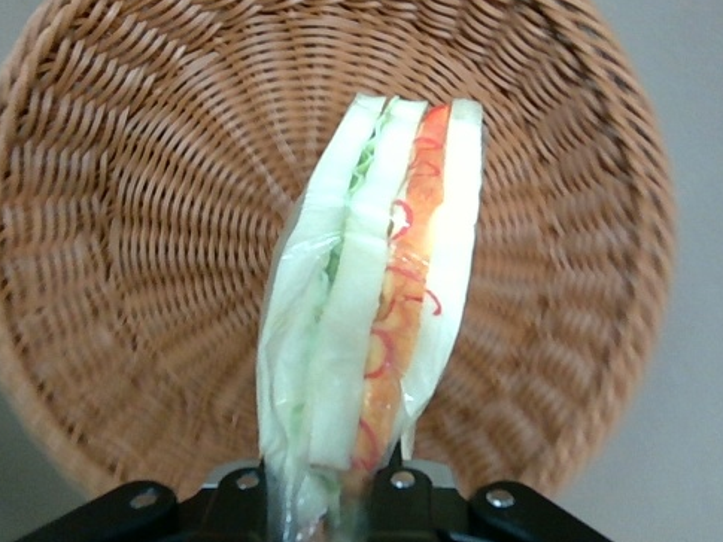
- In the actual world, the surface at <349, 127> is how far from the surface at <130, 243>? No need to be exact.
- 15 centimetres
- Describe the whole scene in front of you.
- Your black gripper is at the bottom of the view, with a plastic-wrapped sandwich between its jaws. The sandwich has white bread with green and orange-red layers of filling. Behind it is a round, brown woven basket on a plain grey surface.
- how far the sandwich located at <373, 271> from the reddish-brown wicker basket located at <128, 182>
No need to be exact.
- 18 centimetres
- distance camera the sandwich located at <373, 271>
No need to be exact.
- 15 centimetres
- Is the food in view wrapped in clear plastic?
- Yes, it is in a clear plastic wrapper.
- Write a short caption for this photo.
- A wrapped sandwich is held by a gripper over a round wicker basket.
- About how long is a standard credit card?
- About 8.6 centimetres
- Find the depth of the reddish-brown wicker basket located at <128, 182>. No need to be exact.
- 28 centimetres
